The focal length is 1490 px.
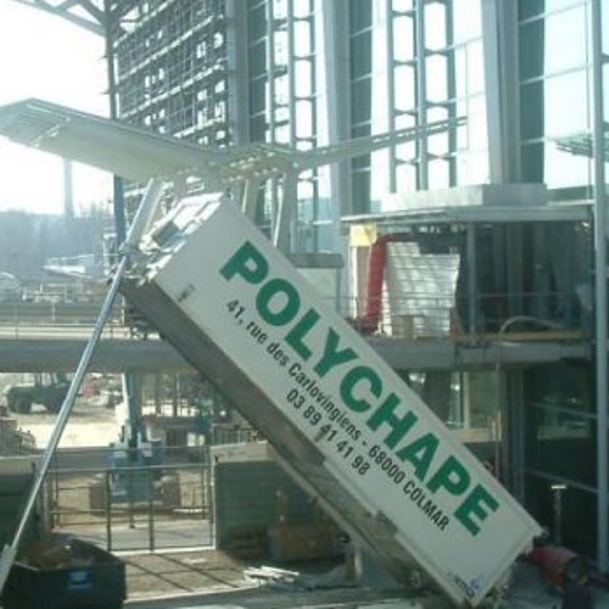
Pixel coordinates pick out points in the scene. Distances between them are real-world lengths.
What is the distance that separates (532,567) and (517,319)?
368cm

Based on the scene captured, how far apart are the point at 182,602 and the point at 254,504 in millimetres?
4108

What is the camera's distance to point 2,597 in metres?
15.9

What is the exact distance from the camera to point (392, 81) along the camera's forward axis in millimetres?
27520

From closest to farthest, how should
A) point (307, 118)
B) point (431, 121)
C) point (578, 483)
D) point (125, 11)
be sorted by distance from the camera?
point (578, 483) → point (431, 121) → point (307, 118) → point (125, 11)

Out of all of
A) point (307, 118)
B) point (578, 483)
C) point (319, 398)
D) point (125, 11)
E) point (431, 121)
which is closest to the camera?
point (319, 398)

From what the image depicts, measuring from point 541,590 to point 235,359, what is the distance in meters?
7.37

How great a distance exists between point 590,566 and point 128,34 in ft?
126

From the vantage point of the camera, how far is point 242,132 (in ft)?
127

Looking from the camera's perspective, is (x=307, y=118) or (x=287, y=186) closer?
(x=287, y=186)

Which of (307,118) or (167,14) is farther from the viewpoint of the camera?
(167,14)

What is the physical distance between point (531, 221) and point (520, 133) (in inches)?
74.3

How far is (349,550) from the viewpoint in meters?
17.8

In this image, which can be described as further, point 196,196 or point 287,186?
point 287,186

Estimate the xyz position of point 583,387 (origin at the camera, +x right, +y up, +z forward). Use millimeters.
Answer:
(4092, -1218, 21842)

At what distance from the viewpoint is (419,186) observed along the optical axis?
86.6ft

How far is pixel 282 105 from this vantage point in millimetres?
35491

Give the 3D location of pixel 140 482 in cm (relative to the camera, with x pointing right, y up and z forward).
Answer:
(-310, -336, 2819)

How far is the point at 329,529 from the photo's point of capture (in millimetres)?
23317

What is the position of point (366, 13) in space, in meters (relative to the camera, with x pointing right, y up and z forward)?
(1.21, 5.63, 29.32)

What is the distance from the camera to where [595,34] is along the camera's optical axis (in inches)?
800

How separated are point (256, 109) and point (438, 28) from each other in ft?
42.4

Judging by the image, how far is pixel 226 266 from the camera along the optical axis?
1523cm
